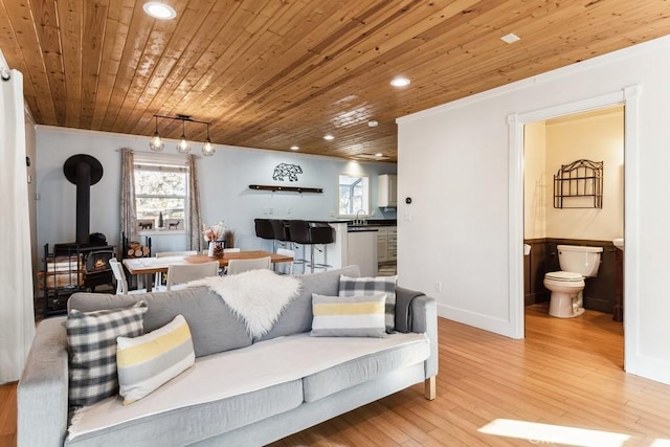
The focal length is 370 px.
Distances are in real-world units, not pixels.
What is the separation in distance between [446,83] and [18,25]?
10.9 feet

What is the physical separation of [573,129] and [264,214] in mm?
5231

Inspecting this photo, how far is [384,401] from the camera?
8.03 feet

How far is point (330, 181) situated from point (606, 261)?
17.0ft

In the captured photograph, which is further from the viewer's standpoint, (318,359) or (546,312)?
(546,312)

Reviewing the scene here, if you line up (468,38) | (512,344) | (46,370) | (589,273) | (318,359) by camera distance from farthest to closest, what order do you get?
(589,273), (512,344), (468,38), (318,359), (46,370)

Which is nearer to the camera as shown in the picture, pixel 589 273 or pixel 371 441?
pixel 371 441

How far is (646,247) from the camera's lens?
9.04 feet

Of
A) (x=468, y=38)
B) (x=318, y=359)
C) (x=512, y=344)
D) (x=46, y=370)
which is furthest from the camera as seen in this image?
(x=512, y=344)

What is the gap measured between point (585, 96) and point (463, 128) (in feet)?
4.01

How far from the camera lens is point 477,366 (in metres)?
2.98

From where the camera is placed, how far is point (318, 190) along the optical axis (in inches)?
313

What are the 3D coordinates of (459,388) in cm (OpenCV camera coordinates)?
(88, 117, 261)

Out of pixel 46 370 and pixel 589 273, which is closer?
pixel 46 370

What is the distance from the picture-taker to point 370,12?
2.22 meters

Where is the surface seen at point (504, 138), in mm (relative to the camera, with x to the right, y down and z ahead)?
(1697, -851, 3703)

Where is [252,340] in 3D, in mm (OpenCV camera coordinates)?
(-513, 732, 2303)

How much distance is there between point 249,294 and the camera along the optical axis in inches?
93.0

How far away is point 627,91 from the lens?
2.82 metres

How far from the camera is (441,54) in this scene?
113 inches

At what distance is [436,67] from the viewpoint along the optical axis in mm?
3113

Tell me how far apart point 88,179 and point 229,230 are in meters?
2.35

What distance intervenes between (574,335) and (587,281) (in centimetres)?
136
